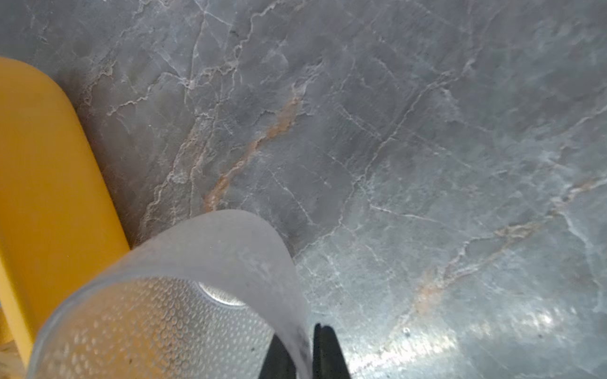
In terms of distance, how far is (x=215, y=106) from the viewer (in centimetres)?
15.9

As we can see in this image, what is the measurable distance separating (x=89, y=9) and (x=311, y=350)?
7.87 inches

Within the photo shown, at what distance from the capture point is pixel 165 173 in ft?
0.577

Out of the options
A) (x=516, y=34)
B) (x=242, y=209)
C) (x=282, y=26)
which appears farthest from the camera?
(x=242, y=209)

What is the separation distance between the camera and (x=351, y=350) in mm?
164

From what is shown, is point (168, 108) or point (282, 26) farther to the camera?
point (168, 108)

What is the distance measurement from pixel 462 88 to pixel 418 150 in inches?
1.12

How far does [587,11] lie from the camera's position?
109 millimetres

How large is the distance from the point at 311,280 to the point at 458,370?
0.075 m

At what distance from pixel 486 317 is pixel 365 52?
119mm

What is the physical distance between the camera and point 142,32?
0.163 metres

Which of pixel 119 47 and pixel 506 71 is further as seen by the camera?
pixel 119 47

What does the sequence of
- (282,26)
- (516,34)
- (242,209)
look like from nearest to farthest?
(516,34)
(282,26)
(242,209)

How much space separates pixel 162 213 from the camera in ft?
0.597

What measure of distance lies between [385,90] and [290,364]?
10.3cm

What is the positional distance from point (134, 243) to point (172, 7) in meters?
0.127

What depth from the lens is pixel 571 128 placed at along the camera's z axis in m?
0.118

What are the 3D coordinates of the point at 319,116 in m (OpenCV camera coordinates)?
(0.007, -0.032, 0.144)

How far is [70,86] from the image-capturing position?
0.184 meters

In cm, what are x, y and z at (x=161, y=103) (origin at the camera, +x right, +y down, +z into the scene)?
(-7.7, -4.4, 16.8)

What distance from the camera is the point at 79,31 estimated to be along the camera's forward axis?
174mm

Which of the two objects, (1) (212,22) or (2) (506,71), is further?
(1) (212,22)

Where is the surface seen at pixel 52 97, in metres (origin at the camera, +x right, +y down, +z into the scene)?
(-0.133, -0.046, 0.164)
